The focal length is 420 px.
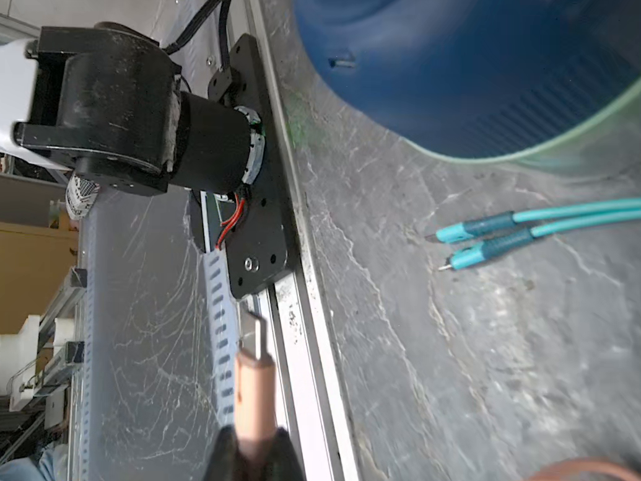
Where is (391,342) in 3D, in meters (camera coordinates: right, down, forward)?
(0.033, 0.046, 0.215)

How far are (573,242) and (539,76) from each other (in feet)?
0.295

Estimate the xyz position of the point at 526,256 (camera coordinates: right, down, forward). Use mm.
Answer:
(77, 5, 174)

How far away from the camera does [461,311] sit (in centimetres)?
19.1

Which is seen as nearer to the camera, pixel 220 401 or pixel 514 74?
pixel 514 74

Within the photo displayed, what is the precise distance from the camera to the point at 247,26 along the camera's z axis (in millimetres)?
349

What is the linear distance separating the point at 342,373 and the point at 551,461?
10.0cm

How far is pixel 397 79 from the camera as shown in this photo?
0.305 ft

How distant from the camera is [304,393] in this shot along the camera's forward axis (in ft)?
0.834

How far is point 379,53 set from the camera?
0.091 meters

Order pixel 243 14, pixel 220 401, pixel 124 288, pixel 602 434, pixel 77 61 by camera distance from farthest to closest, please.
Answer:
pixel 124 288, pixel 243 14, pixel 220 401, pixel 77 61, pixel 602 434

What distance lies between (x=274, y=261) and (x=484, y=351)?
0.137m

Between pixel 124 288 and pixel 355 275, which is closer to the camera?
pixel 355 275

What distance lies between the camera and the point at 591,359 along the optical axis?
0.158m

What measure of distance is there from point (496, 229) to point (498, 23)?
109mm

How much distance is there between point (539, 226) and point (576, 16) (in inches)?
3.84

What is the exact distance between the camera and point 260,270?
283 millimetres

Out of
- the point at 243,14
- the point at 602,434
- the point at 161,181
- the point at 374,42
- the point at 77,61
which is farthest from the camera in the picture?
the point at 243,14

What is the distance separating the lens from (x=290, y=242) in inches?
10.53

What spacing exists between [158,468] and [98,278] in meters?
0.322

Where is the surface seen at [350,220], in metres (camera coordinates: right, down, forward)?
(0.015, -0.011, 0.243)

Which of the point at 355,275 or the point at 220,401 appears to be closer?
the point at 355,275

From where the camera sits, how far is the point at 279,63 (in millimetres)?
310
